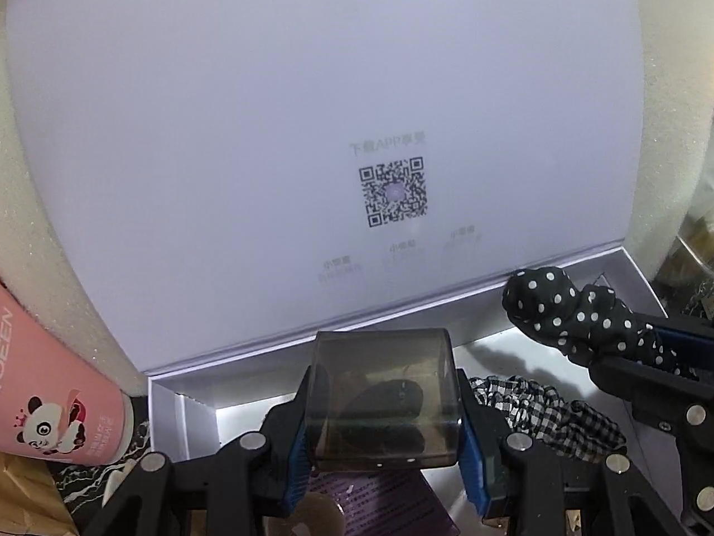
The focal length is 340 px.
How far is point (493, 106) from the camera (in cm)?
8.6
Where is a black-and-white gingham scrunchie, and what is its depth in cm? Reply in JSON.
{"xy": [540, 402], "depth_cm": 13.0}
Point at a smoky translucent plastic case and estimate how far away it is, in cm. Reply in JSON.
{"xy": [384, 402], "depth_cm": 9.0}
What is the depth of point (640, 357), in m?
0.095
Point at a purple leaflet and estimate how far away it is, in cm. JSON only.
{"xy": [390, 519], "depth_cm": 11.9}
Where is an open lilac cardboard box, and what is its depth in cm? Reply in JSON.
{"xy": [630, 268], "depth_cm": 13.5}
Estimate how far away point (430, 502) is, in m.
0.122
